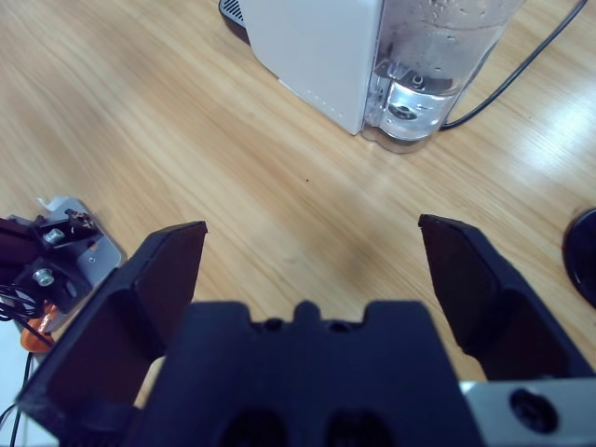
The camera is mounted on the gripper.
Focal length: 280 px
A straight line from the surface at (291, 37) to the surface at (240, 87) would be 11 centimeters long.
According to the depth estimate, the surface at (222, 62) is 36 centimeters from the camera.
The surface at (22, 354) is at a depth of 28 centimeters.
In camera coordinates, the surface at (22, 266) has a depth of 25 centimeters.
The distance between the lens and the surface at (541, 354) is 6 centimeters.
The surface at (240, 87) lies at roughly 35 centimeters from the camera.
